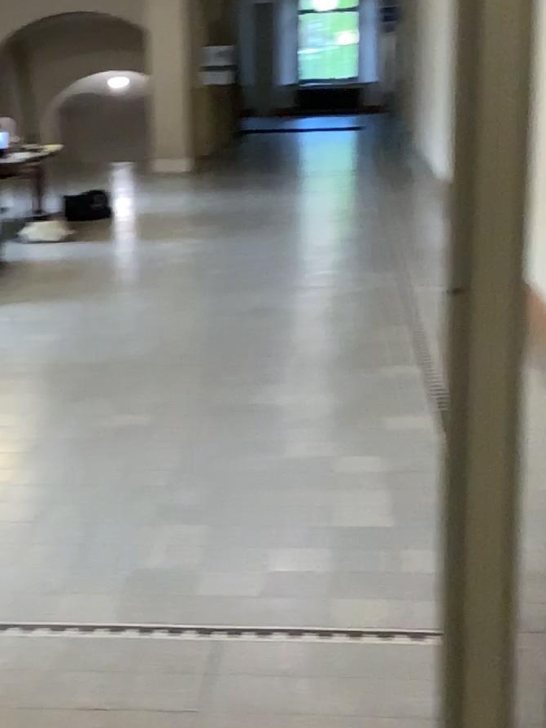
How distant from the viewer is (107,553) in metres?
4.03

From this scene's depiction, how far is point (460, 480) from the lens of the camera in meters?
2.18

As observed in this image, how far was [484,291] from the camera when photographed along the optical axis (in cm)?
208

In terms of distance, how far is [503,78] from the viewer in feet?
6.58

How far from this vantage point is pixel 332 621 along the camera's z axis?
352 centimetres
